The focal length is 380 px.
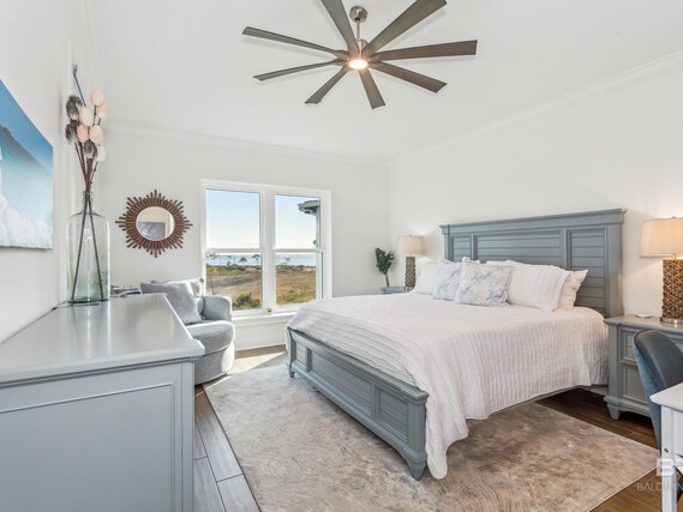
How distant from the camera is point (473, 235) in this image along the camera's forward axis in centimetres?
426

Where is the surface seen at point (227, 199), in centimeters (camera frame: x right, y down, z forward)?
(-144, -72, 484)

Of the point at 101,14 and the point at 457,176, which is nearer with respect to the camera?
the point at 101,14

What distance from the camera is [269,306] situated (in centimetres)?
503

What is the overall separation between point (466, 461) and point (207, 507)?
56.5 inches

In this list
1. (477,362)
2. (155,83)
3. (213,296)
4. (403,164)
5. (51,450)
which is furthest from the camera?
(403,164)

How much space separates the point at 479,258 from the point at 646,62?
2184 mm

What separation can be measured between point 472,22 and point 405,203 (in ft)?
10.7

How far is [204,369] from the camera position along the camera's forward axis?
139 inches

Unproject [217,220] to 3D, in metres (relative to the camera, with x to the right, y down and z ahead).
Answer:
(-1.55, -0.45, 4.78)

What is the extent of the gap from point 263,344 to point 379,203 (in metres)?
2.68

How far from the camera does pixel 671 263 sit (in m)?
2.61

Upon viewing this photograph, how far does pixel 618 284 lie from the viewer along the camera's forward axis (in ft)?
9.87

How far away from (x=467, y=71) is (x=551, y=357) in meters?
2.25

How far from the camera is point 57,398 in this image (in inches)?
33.0

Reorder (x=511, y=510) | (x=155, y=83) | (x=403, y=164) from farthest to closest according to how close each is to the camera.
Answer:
1. (x=403, y=164)
2. (x=155, y=83)
3. (x=511, y=510)

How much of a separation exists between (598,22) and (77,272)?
331 cm

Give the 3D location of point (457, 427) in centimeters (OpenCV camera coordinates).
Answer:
(64, 93, 202)

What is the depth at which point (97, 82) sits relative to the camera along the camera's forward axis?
10.2ft

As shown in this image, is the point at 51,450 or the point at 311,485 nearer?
the point at 51,450

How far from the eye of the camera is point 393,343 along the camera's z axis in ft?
7.38

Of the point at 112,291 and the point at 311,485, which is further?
the point at 112,291

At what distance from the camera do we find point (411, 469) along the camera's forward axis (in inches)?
80.5
